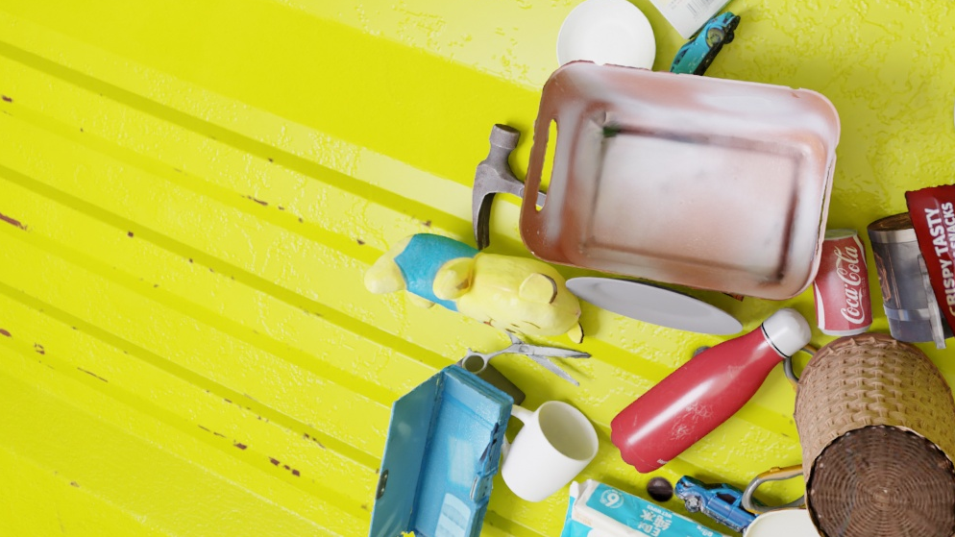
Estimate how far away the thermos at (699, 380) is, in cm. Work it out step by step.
Edge pixels: (619, 454), (805, 319)
True size across the line of sight ≈ 23.7 cm
Size in the image = √((805 - 619)² + (454 - 319)²) = 230 px
Focal length ≈ 880 px
Distance = focal length × true size / size in the image = 880 × 23.7 / 230 = 90.7 cm
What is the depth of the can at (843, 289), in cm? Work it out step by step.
Edge pixels: (835, 229), (846, 336)
True size across the line of sight ≈ 10.5 cm
Size in the image = √((846 - 835)² + (336 - 229)²) = 108 px
Distance = focal length × true size / size in the image = 880 × 10.5 / 108 = 85.6 cm
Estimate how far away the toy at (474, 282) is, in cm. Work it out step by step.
Edge pixels: (367, 270), (582, 328)
True size across the line of sight ≈ 23.5 cm
Size in the image = √((582 - 367)² + (328 - 270)²) = 223 px
Distance = focal length × true size / size in the image = 880 × 23.5 / 223 = 92.7 cm
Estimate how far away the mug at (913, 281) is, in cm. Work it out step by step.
Edge pixels: (890, 215), (938, 348)
True size across the line of sight ≈ 12.9 cm
Size in the image = √((938 - 890)² + (348 - 215)²) = 141 px
Distance = focal length × true size / size in the image = 880 × 12.9 / 141 = 80.5 cm
